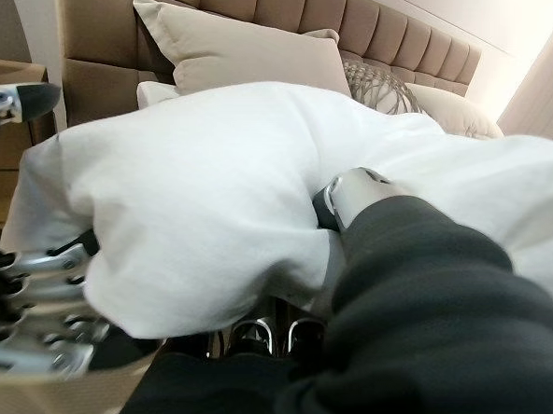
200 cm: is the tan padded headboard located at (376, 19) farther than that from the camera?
No.
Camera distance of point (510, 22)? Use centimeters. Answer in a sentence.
The range from the camera to point (510, 22) is 158.5 cm.
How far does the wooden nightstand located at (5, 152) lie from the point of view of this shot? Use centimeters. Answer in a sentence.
Seen from the camera, the wooden nightstand located at (5, 152) lies at a depth of 59.1 cm.
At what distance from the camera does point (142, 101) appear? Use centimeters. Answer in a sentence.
The camera is separated from point (142, 101) by 73.3 cm.
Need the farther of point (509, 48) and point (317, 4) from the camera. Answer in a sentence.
Of point (509, 48) and point (317, 4), the one sitting further away is point (509, 48).
